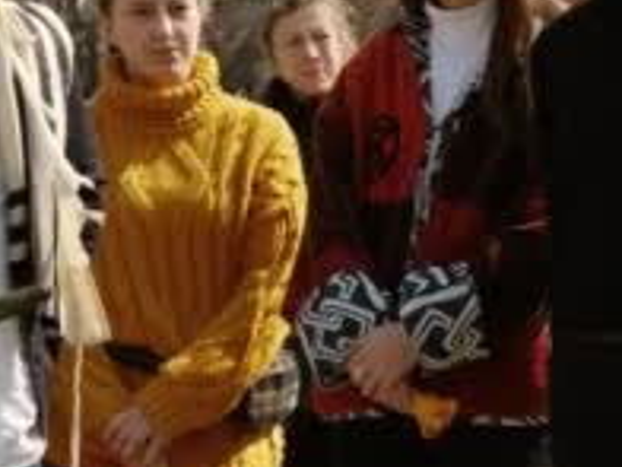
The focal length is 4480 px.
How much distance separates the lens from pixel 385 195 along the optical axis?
9.06 m

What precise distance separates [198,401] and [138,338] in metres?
0.23

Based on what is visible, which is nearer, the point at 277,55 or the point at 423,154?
the point at 423,154

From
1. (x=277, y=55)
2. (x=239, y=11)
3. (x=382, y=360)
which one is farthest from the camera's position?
(x=239, y=11)

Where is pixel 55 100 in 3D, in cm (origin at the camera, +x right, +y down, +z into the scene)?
(-43, -22, 749)

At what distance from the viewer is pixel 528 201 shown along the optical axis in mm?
8873

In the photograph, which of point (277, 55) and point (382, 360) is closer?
point (382, 360)

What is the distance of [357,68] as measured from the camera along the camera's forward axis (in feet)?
30.0

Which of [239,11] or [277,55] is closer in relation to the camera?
[277,55]

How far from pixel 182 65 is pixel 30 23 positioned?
1747mm

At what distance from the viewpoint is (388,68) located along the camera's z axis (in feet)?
29.8

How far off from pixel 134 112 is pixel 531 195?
0.90 metres

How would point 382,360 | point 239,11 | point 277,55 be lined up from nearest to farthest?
point 382,360, point 277,55, point 239,11

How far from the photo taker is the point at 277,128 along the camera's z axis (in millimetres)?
9340

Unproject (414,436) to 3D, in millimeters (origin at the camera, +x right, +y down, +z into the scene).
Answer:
(204, 401, 8858)

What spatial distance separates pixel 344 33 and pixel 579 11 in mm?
3091

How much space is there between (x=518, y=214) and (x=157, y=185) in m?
0.78

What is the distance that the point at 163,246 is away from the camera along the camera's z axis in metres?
9.15

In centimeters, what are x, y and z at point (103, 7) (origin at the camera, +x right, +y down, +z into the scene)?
(-43, -47, 941)

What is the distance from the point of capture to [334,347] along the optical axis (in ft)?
29.2

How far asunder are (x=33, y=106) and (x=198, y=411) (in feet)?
5.90

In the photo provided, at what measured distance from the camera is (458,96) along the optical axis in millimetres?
8942

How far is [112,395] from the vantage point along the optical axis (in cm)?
907
